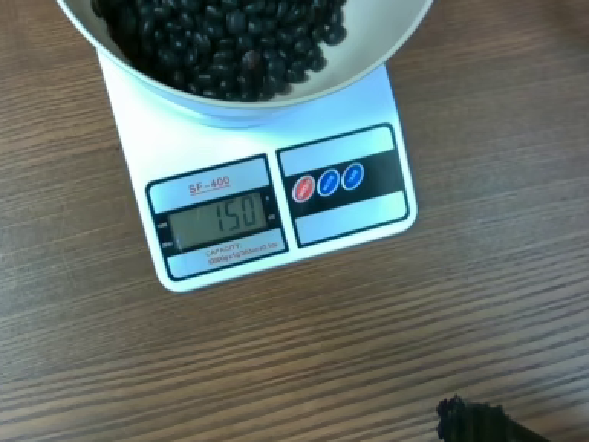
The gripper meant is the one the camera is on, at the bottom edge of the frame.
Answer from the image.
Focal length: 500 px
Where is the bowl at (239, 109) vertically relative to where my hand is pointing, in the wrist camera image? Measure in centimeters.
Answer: 3.6 centimetres up
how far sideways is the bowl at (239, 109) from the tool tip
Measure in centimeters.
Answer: 0.6 centimetres to the right
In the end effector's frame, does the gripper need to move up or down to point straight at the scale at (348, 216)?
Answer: down
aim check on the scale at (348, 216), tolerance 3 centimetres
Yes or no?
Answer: no
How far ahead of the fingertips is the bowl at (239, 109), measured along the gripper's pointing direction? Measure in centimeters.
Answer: around 12.5 centimetres
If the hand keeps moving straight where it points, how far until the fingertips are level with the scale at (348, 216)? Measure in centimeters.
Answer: around 18.8 centimetres
